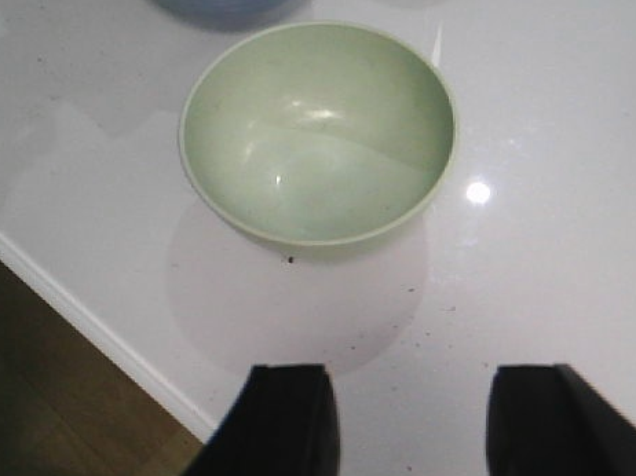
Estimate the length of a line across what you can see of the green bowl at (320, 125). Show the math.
Physical size ≈ 12.9 cm
Edge pixels: (181, 133), (453, 133)
Size in the image = 453 - 181 = 272 px
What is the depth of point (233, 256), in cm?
35.6
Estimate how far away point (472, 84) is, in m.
0.42
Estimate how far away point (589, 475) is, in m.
0.09
